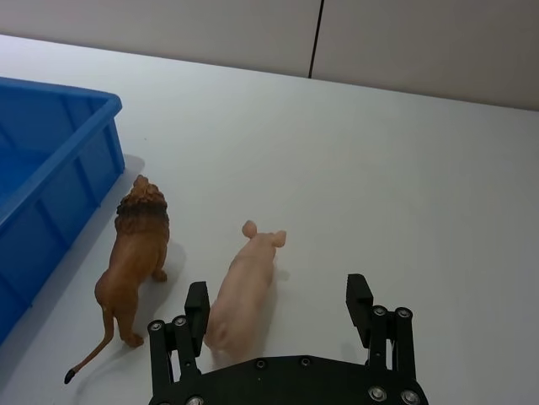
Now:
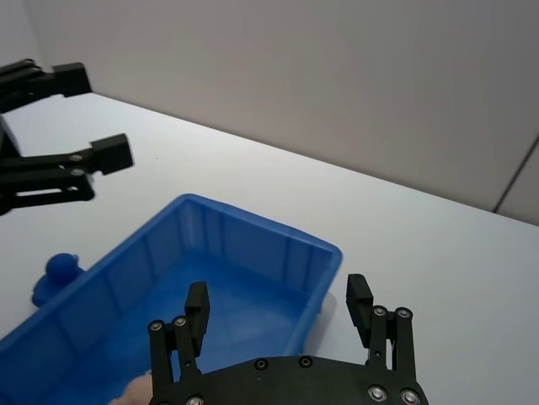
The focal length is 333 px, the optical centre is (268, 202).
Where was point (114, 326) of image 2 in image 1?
out of view
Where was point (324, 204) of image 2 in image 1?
[140, 88]
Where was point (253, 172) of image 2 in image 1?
[58, 70]
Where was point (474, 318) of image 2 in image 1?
[278, 153]
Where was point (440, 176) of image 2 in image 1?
[256, 49]
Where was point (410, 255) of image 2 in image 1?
[224, 117]
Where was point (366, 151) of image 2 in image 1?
[182, 34]
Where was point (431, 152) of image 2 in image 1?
[241, 23]
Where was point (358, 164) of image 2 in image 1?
[179, 51]
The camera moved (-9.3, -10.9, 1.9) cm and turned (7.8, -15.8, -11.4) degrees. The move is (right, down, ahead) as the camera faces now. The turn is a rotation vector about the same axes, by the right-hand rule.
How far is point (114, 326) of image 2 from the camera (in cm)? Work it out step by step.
Same point in image 1: out of view, so can't triangulate
Depth by eye ≈ 29.4 cm
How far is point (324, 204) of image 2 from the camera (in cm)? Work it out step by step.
Same point in image 1: (140, 88)
Lens distortion: small
With the camera's turn undone = (140, 88) rotated by (-7.8, 15.8, 11.4) degrees = (258, 129)
Disparity in y = 129 − 204 = -75 px
Pixels from centre = 129 − 202 = -73 px
Depth = (focal length × move down − pixels from centre × move ahead) ÷ disparity = (333 × (-10.9) − (-73) × 1.9) ÷ (-75) = (-3629.7 − (-138.7)) ÷ (-75) = -3491 ÷ (-75) = 46.5 cm
